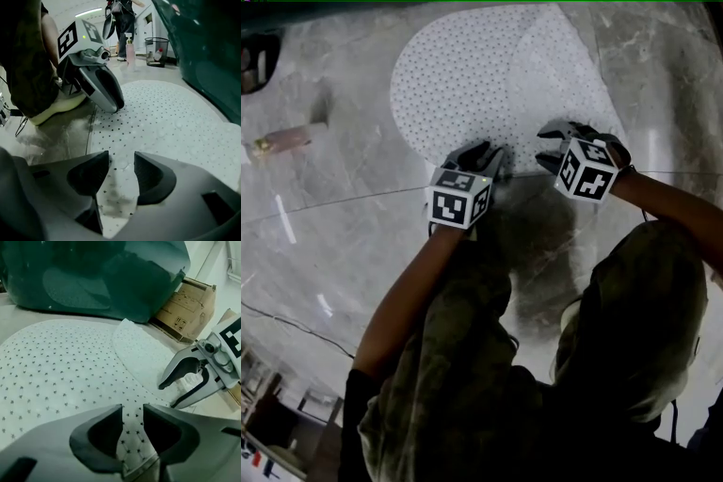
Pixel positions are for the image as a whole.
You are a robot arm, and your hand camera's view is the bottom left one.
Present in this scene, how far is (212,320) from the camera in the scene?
5.475 feet

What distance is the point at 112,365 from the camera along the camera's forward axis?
184 millimetres

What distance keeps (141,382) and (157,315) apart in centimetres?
83.2

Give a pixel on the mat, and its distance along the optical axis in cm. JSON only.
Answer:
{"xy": [61, 373], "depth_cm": 13.3}

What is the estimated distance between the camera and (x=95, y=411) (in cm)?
7.9

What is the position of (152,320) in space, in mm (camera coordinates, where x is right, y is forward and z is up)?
(318, 825, 418)

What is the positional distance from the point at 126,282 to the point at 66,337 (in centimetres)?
31.2

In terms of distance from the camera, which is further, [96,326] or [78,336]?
[96,326]

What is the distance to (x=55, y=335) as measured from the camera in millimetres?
190

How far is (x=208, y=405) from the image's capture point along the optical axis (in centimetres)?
20.4

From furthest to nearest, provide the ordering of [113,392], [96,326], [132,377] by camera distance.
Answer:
[96,326], [132,377], [113,392]

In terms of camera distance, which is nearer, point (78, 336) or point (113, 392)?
point (113, 392)

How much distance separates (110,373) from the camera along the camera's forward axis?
168 mm

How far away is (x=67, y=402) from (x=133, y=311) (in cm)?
49.5

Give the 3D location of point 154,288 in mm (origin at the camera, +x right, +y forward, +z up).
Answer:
(168, 373, 386)

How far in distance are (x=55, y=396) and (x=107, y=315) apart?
15.47 inches

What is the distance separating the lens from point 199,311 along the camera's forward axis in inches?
18.78

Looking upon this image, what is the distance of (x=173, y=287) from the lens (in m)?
0.415
